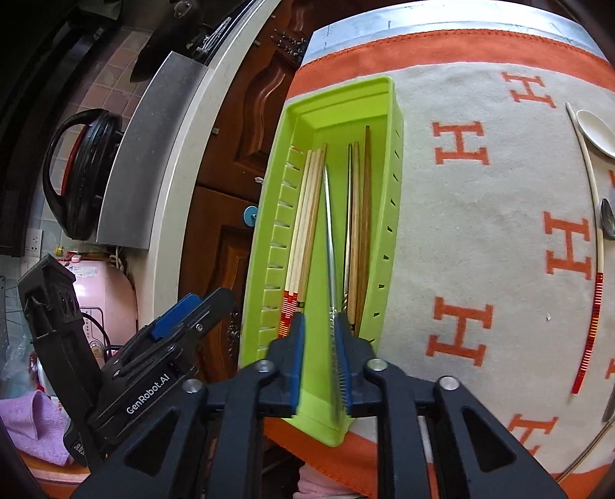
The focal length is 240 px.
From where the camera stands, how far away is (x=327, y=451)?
0.189m

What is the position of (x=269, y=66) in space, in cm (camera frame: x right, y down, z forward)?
(-10.1, -40.9, 35.4)

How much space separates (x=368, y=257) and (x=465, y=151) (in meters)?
0.122

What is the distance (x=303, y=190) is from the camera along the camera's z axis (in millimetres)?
231

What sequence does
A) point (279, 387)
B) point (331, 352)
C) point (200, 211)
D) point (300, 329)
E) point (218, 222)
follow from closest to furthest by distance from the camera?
point (279, 387), point (300, 329), point (331, 352), point (200, 211), point (218, 222)

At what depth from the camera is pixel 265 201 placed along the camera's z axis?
8.12 inches

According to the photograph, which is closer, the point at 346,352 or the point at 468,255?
the point at 346,352

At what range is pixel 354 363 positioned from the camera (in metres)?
0.082

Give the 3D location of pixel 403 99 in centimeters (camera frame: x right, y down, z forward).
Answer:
(8.3, -16.0, 17.8)

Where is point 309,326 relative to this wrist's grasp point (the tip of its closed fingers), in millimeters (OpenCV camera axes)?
(-9, 23, 88)

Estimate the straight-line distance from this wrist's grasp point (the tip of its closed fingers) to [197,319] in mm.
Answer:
78

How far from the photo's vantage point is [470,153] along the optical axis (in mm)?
143

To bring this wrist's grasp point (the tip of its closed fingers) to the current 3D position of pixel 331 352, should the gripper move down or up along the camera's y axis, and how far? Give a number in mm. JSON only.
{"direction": "down", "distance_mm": 43}

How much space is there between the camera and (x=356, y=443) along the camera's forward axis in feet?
0.569

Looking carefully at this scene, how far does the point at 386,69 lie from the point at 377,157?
12.5 cm

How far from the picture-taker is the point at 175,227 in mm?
269

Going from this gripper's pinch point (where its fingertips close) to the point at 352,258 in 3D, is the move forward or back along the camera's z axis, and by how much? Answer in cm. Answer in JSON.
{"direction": "forward", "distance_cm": 6.3}

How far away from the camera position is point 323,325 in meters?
0.209

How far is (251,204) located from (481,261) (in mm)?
360

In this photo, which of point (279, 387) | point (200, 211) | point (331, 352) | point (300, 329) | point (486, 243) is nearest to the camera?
point (279, 387)

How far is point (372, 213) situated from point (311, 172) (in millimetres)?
81

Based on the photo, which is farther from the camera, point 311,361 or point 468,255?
point 311,361

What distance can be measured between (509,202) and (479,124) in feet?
0.238

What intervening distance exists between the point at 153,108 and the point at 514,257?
0.474 metres

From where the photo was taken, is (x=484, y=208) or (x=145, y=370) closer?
(x=145, y=370)

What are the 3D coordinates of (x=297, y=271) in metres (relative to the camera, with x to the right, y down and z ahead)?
(-0.020, 0.008, 0.224)

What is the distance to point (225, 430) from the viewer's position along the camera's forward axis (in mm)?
47
